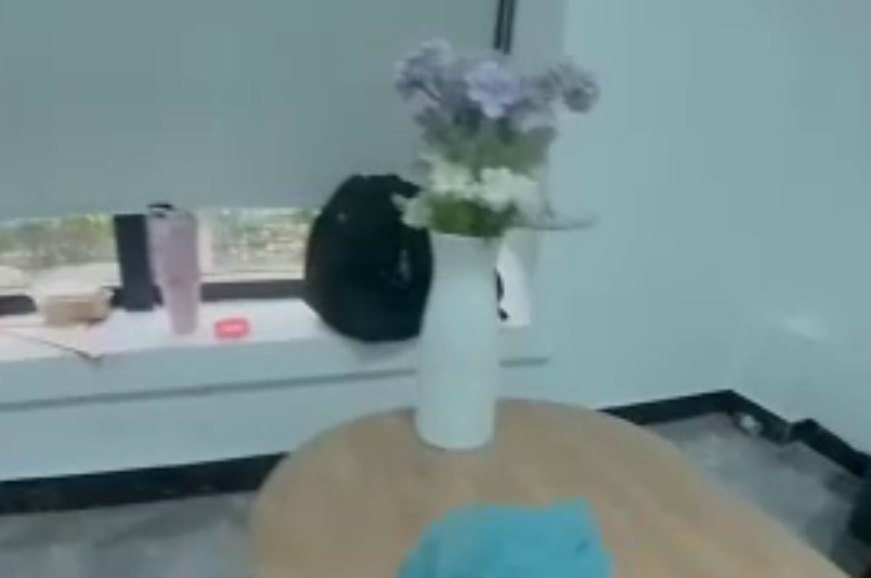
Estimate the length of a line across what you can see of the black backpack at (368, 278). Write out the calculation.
Actual size: about 33.8 cm
Edges: (368, 176), (368, 339)
Apparent size = 339 - 176 = 163 px
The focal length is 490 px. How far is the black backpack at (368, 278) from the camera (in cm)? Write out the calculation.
Depth = focal length * actual size / apparent size = 490 * 33.8 / 163 = 101.6 cm
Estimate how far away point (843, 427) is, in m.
1.387
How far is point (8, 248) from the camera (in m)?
0.927
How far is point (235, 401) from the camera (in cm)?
100.9
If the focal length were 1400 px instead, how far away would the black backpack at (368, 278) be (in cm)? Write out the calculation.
Depth = focal length * actual size / apparent size = 1400 * 33.8 / 163 = 290.3 cm
